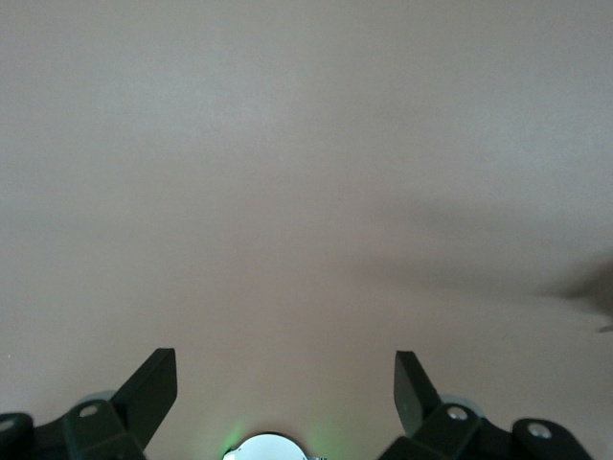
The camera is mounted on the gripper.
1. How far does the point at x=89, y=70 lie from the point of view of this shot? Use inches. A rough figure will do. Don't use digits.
Twenty-three inches.
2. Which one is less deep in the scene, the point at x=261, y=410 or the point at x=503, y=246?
The point at x=503, y=246.
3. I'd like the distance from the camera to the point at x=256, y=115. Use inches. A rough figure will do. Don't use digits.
Twenty-three inches.
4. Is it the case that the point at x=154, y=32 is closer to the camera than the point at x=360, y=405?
Yep.
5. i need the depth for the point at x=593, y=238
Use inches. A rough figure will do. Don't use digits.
Twenty-three inches.
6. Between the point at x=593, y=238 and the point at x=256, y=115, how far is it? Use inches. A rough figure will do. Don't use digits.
Twenty-two inches.
